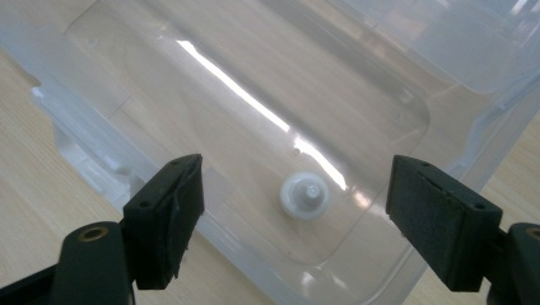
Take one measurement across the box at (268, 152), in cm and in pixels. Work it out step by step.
True size ≈ 33.0 cm
Edge pixels: (61, 152), (504, 152)
Apparent size = 504 − 61 = 443 px
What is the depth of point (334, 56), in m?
0.24
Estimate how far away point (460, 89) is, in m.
0.24
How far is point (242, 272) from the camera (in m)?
0.21
